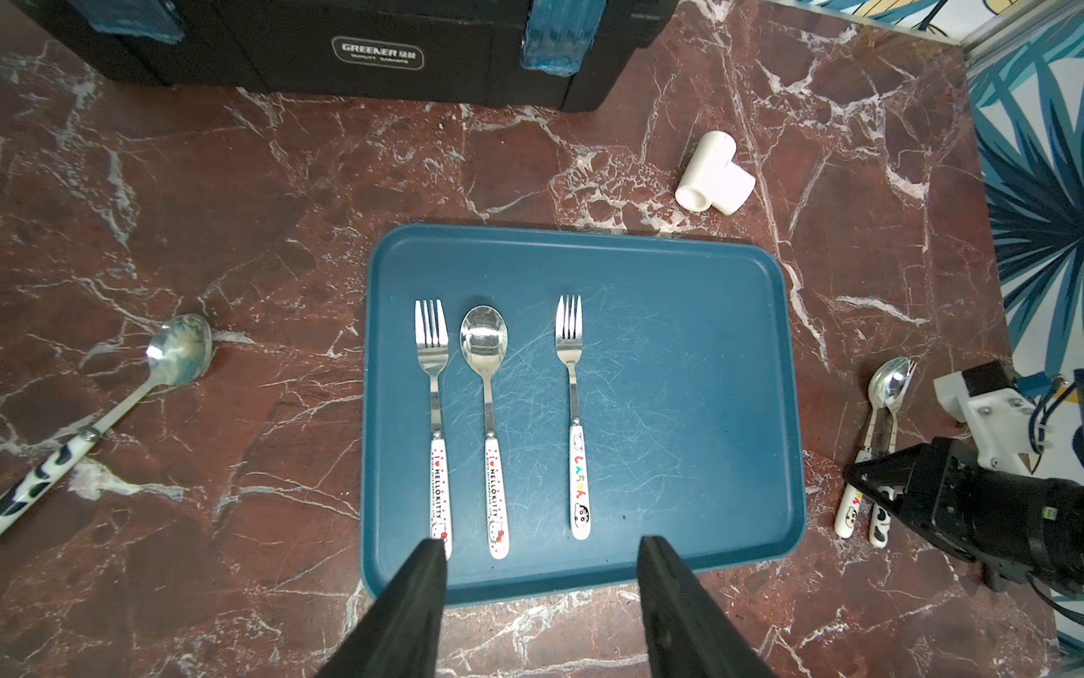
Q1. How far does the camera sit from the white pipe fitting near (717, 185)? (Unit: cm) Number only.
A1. 34.5

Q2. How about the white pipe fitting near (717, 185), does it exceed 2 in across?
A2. Yes.

